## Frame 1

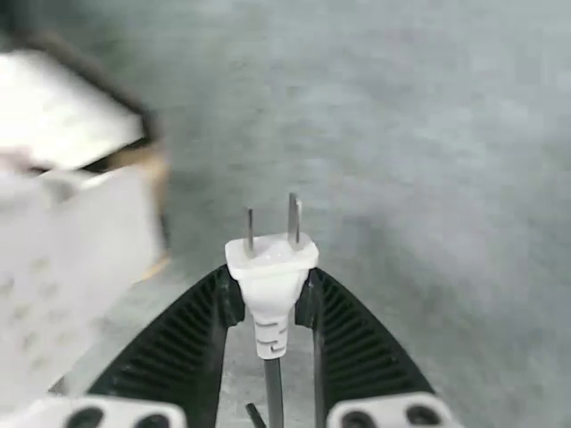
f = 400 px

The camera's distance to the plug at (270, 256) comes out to 0.120 m.
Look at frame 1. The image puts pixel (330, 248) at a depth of 0.178 m.
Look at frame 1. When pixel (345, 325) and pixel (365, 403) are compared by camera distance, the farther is pixel (345, 325).
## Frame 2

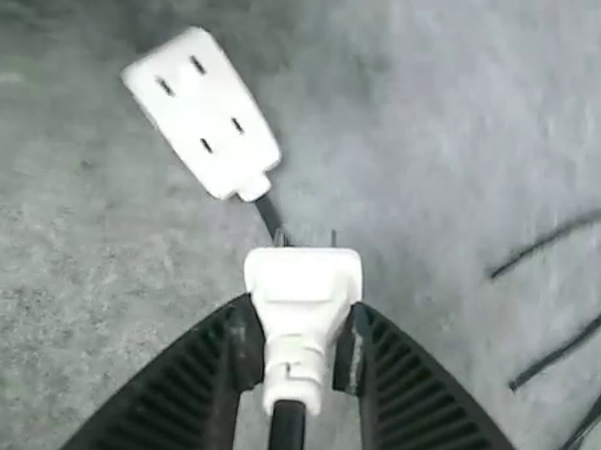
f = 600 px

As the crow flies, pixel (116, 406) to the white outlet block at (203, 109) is 0.120 m.
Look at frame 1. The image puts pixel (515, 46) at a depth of 0.130 m.
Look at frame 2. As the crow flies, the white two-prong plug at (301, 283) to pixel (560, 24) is 0.188 m.
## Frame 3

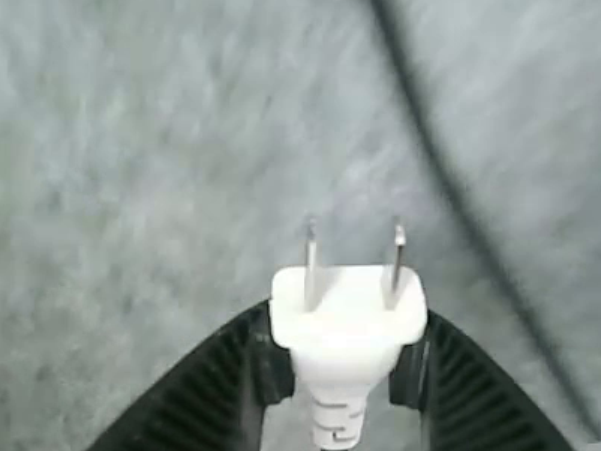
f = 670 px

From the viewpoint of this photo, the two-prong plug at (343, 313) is 0.112 m away.
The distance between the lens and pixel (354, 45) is 0.148 m.
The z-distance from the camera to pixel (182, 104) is 0.152 m.
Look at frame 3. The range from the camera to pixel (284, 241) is 0.167 m.
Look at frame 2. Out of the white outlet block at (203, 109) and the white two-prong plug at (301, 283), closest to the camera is the white two-prong plug.
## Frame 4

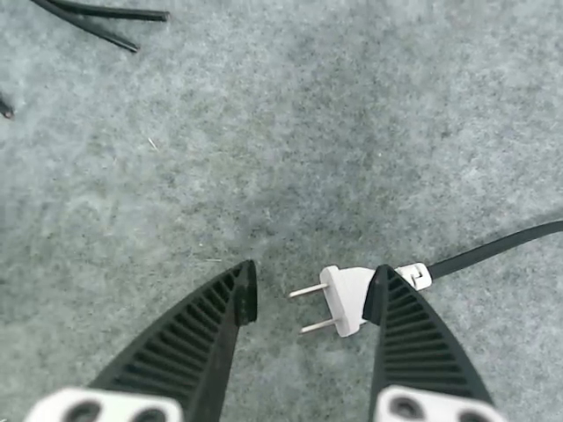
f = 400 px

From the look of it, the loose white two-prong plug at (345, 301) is 0.140 m from the camera.
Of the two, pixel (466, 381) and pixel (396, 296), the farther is pixel (396, 296).
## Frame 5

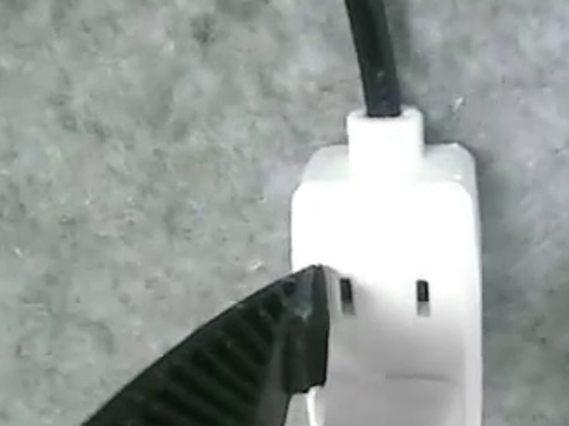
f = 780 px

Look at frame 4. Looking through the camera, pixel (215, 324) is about 0.099 m away.
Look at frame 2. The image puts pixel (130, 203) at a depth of 0.214 m.
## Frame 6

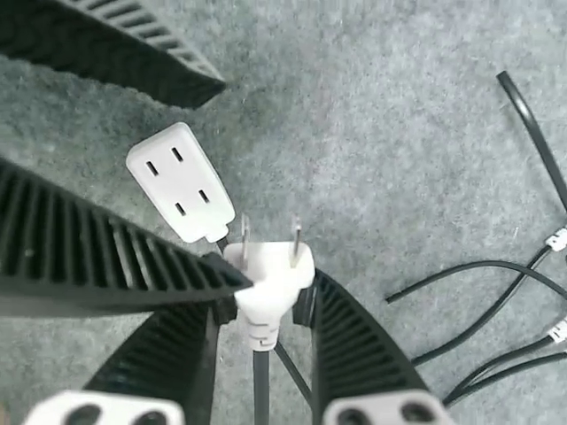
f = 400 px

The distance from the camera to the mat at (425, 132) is 0.217 m.
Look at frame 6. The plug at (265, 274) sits 0.110 m from the camera.
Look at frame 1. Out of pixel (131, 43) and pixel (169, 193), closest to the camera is pixel (131, 43).
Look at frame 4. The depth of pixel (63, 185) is 0.156 m.
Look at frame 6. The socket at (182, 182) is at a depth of 0.177 m.
